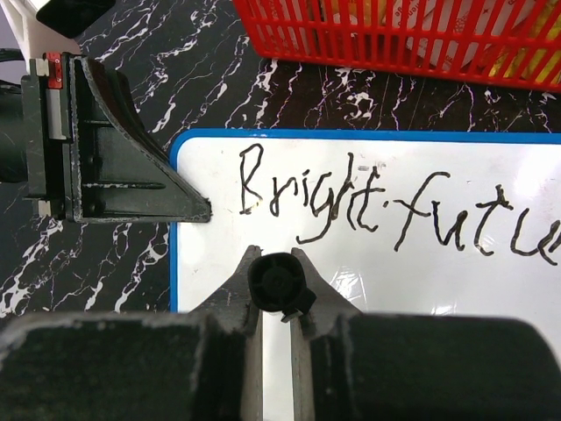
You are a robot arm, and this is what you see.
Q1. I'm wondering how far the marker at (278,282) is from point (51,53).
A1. Roughly 19.9 centimetres.

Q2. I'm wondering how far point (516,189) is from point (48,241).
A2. Roughly 44.6 centimetres.

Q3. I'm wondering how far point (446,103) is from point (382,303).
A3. Roughly 27.2 centimetres.

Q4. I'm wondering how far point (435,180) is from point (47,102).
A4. Roughly 22.7 centimetres.

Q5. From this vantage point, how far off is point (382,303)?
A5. Roughly 20.7 centimetres.

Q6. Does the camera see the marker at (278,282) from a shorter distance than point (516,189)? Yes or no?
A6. Yes.

